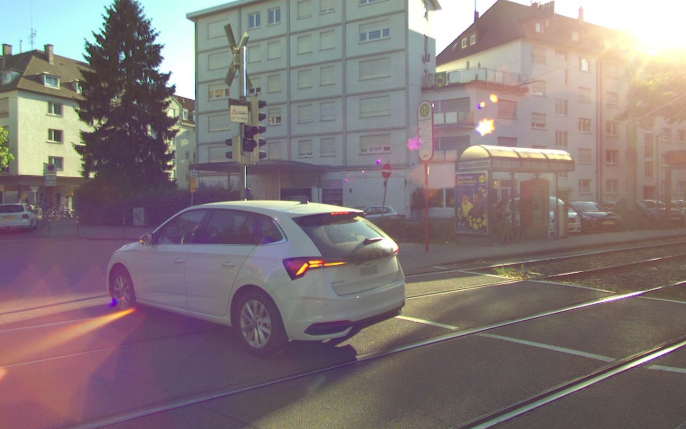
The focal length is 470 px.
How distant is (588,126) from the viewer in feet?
151

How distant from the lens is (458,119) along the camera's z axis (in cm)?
3844

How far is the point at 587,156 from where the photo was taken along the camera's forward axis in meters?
46.0

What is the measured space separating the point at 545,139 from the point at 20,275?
41672 millimetres

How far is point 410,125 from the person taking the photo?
36637 millimetres

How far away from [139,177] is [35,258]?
53.0 feet

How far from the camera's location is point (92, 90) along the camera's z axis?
28.9 meters

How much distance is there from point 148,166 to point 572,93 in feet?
122

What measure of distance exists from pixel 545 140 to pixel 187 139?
45363 mm

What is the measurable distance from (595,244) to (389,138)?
2374cm

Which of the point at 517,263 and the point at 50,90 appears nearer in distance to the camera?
the point at 517,263

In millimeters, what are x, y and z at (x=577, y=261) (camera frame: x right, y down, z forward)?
(5810, 1110, 12429)

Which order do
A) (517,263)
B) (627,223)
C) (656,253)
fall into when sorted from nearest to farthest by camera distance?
(517,263) → (656,253) → (627,223)

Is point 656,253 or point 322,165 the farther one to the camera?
point 322,165

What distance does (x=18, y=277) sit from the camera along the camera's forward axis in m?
9.09

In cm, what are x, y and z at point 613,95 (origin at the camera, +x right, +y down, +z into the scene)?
(2608, -1132, 4801)

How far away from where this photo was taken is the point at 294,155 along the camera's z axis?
4045 centimetres

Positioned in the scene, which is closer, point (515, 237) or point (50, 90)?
point (515, 237)

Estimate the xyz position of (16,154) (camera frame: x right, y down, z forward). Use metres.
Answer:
(-31.72, -5.64, 43.38)

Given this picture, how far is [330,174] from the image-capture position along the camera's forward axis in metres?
39.0

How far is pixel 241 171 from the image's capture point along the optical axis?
3891 centimetres

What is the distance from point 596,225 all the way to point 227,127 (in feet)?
106

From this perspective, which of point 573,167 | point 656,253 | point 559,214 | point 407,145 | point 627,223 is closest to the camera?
point 656,253
